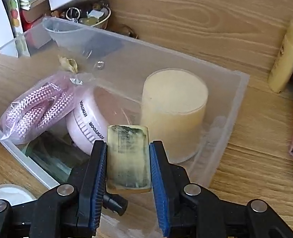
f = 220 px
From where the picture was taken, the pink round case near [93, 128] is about 16.2 centimetres away.
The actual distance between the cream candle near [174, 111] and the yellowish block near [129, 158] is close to 6.0 centimetres.
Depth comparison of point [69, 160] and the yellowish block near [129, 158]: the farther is point [69, 160].
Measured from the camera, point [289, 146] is 22.3 centimetres away.
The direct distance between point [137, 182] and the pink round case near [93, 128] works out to 6.6 centimetres.
